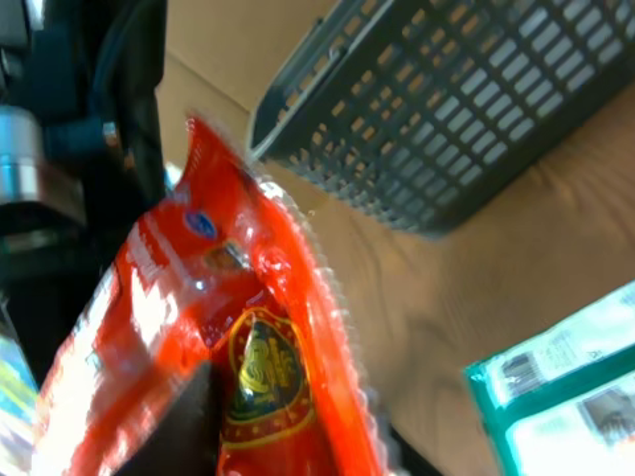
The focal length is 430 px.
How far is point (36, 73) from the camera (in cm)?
11.5
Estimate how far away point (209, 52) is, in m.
0.870
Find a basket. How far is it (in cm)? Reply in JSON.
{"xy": [430, 90], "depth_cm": 45.3}
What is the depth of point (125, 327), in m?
0.106
